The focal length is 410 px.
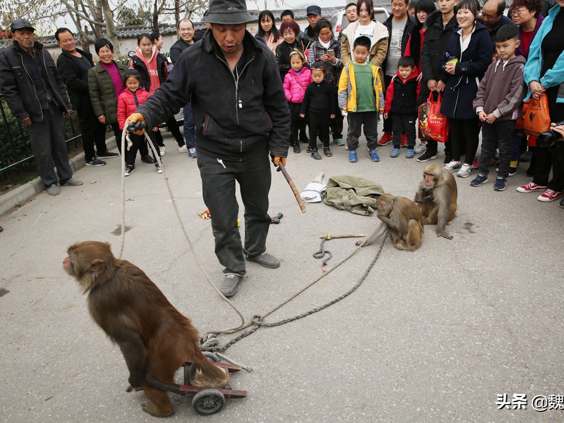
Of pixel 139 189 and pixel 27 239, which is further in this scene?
pixel 139 189

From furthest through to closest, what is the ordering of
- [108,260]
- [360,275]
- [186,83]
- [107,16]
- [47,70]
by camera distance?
[107,16], [47,70], [360,275], [186,83], [108,260]

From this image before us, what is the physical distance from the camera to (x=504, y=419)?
7.28 feet

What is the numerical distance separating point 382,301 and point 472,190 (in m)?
2.78

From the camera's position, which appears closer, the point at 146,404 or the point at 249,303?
the point at 146,404

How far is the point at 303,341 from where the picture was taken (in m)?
2.91

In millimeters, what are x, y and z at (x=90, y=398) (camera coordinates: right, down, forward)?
(-1178, 1148, 2573)

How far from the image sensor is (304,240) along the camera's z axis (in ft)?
14.4

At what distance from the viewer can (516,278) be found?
344cm

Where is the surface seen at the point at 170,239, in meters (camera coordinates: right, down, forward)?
(-1.22, 0.31, 4.59)

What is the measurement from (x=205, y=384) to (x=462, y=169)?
15.5ft

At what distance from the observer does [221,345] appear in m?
2.93

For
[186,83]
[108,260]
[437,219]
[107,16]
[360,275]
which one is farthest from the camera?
[107,16]

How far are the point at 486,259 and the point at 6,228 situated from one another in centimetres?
544

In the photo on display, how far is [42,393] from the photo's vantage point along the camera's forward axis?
2.65 meters

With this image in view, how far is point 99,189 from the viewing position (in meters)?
6.31

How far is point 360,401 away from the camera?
2401mm

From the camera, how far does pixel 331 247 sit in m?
4.22

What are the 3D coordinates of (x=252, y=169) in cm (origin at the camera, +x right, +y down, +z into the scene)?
(-24, -34, 342)

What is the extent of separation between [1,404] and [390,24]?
7267 millimetres

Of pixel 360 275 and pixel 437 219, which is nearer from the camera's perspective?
pixel 360 275

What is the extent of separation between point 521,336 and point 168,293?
2.75m

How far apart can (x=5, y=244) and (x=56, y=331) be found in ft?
7.00
